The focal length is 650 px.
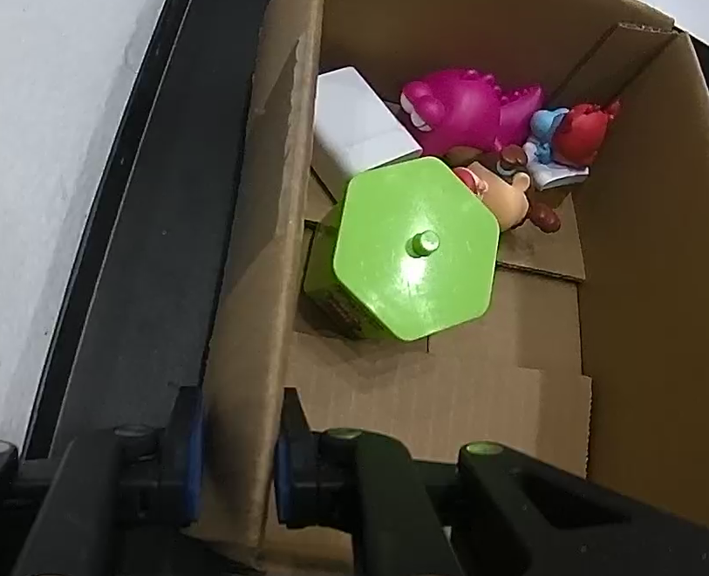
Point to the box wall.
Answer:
(271, 189)

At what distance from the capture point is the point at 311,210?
24.0 centimetres

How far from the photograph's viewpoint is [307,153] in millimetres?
148

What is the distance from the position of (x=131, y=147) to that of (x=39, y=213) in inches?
1.69

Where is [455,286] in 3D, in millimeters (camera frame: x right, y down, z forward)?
(31, 0, 197)

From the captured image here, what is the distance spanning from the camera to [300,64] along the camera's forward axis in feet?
0.509

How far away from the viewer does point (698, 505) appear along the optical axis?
0.591 feet

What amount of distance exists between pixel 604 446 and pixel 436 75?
15.8 cm

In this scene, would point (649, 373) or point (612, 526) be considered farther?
point (649, 373)

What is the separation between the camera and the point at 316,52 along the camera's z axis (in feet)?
0.511

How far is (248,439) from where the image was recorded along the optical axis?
12.6cm

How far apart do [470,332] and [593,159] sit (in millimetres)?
98

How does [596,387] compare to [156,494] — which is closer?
[156,494]

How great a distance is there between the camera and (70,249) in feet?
0.717

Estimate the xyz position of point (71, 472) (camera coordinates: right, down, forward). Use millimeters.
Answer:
(-39, 27, 83)

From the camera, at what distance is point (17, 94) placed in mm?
231

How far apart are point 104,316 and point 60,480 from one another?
0.143m

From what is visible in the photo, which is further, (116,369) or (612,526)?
(116,369)
